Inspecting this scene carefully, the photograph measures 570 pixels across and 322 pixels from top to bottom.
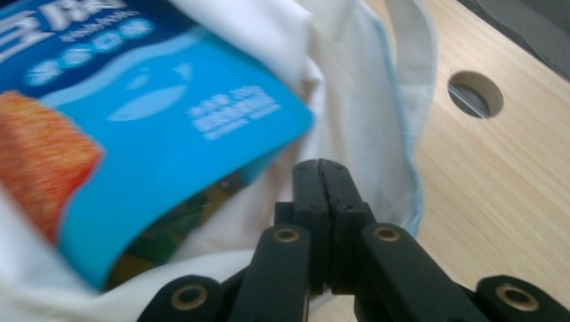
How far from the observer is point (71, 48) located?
0.484 ft

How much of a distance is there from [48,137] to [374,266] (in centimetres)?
13.0

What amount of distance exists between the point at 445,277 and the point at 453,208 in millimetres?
186

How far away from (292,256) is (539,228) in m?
0.239

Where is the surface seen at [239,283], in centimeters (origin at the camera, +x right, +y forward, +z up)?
(-1.0, 6.3, -2.5)

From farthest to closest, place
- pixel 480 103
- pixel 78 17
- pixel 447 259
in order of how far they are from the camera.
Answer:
pixel 480 103 → pixel 447 259 → pixel 78 17

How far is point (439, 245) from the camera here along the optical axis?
0.678ft

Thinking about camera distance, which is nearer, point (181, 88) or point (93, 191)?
point (93, 191)

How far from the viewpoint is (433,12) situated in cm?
29.4

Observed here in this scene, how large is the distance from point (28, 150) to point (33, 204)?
2.3cm

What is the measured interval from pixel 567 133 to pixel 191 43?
299 millimetres

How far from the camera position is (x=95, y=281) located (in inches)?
3.46

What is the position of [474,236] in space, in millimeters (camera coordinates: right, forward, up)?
(132, 210, -53)

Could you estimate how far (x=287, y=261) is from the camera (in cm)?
6.2

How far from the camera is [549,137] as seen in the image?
0.247m

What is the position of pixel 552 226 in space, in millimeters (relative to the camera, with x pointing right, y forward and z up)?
(194, 218, -48)

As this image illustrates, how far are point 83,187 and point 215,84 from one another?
0.064 metres

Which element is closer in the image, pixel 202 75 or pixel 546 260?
pixel 202 75

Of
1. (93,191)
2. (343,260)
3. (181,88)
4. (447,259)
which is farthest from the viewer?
(447,259)

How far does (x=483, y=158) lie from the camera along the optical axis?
0.235 meters

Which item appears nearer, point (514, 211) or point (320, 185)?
point (320, 185)

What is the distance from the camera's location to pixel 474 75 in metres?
0.270

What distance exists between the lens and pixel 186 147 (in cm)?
11.5
